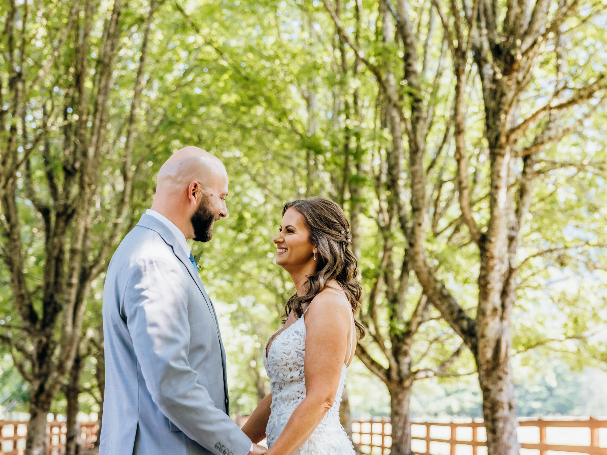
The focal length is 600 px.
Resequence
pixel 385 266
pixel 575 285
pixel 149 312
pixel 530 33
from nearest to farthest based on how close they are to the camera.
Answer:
pixel 149 312
pixel 530 33
pixel 385 266
pixel 575 285

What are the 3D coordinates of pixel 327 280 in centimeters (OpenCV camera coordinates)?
(12, 26, 295)

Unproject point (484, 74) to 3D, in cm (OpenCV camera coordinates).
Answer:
(236, -199, 773)

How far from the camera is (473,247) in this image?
1412cm

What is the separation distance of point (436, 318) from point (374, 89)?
4623 mm

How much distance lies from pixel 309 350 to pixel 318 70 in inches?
296

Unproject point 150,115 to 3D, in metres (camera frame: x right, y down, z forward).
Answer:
(-3.60, -2.65, 14.37)

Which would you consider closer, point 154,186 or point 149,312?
point 149,312

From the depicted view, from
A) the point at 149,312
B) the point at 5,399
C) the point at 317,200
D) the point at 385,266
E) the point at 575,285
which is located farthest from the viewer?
the point at 5,399

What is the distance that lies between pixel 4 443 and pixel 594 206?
15906 millimetres

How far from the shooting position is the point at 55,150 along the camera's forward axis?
12314 mm

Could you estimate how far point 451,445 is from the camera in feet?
40.7

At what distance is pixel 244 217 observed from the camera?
1187 cm

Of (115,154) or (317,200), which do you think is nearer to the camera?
(317,200)

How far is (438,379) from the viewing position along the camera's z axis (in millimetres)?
13944

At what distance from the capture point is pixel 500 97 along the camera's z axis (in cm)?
737

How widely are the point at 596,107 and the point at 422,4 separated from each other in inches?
153

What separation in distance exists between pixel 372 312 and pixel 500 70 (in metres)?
5.12

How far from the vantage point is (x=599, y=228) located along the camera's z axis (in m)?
12.0

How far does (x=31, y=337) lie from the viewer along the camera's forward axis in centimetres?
1156

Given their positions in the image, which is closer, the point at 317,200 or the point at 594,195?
the point at 317,200

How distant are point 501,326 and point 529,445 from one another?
3.35 meters

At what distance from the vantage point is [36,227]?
51.0 feet
